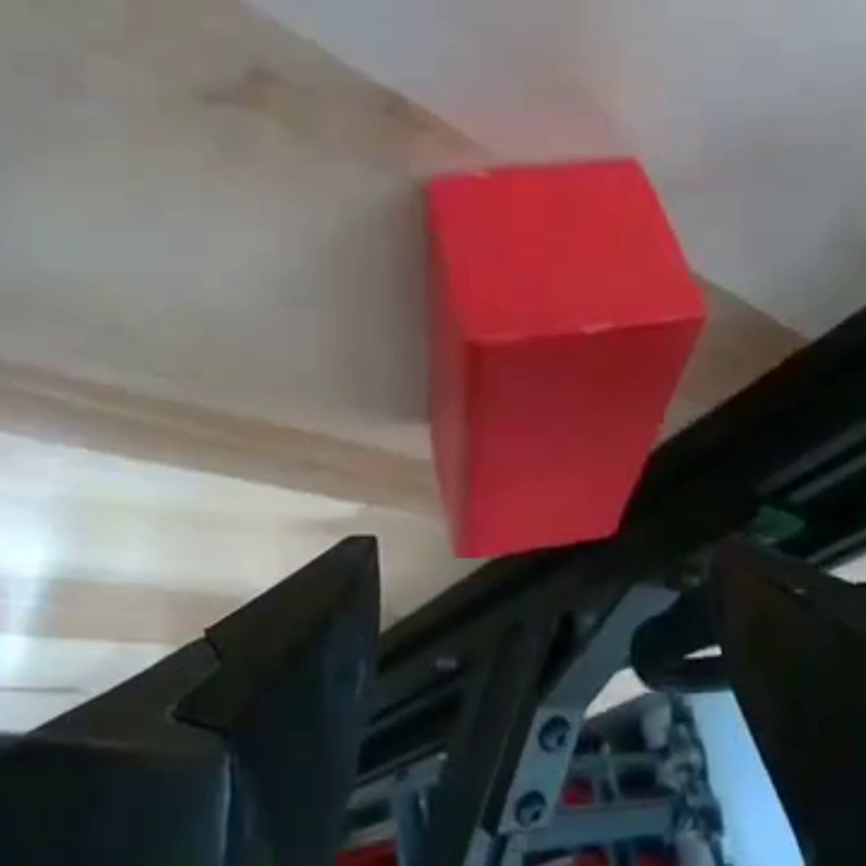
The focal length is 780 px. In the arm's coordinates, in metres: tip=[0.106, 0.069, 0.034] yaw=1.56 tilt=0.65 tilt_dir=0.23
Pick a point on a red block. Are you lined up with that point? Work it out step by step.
Red block: at (571, 311)
Where the gripper would land if it went straight down: (536, 481)
Error right in the image ≈ 0.003 m
Error up in the image ≈ 0.032 m
Image right, in the arm's axes = (cos(yaw), sin(yaw)) = (cos(1.56), sin(1.56)) = (0.011, 1.000)
Image up, in the arm's axes = (-sin(yaw), cos(yaw)) = (-1.000, 0.011)
Move = error right × image right + error up × image up = 0.003 × (0.011, 1.000) + 0.032 × (-1.000, 0.011) = (-0.032, 0.003) m
Goal = tip + move = (0.106, 0.069) + (-0.032, 0.003) = (0.074, 0.072) m
Distance to move = √((-0.032)² + 0.003²) = 0.032 m
Lined up (within 0.02 m)? 0.032 ≥ 0.02, so no
